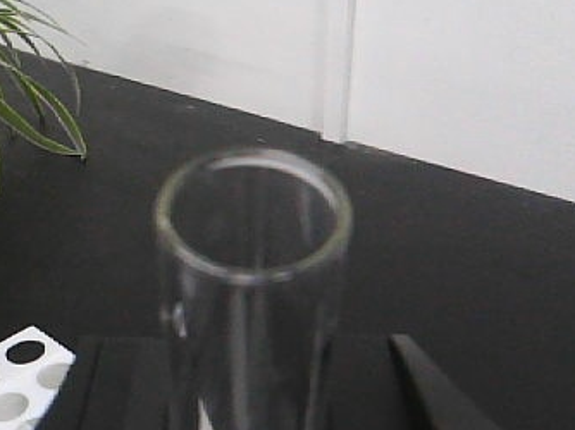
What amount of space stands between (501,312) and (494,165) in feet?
0.76

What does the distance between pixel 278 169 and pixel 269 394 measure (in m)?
0.03

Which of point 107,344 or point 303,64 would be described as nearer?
point 107,344

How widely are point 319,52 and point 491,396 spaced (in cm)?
46.3

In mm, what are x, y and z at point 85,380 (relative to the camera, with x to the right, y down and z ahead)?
(-24, 20, 103)

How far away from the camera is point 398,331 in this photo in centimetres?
67.9

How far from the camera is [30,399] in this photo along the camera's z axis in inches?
18.16

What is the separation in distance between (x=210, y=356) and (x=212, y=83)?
98.0 cm

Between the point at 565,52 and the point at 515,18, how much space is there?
0.06 m

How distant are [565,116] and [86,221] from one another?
1.537 ft

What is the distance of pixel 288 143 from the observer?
0.95m

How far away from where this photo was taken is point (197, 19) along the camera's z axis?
1.01 metres

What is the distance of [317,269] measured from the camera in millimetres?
85

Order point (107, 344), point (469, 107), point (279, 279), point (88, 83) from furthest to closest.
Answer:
point (88, 83) → point (469, 107) → point (107, 344) → point (279, 279)

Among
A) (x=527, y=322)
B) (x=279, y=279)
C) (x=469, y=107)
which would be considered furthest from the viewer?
(x=469, y=107)

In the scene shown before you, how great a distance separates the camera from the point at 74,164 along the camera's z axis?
0.90 m

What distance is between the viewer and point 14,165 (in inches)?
35.23

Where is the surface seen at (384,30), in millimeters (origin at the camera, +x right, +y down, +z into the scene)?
(102, -194, 889)

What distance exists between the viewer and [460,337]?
2.218ft

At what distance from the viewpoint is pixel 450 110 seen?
893mm

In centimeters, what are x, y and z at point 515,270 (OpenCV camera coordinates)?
(19.7, 4.8, 75.7)

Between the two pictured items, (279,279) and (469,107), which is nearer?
(279,279)

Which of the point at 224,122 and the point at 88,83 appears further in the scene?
the point at 88,83
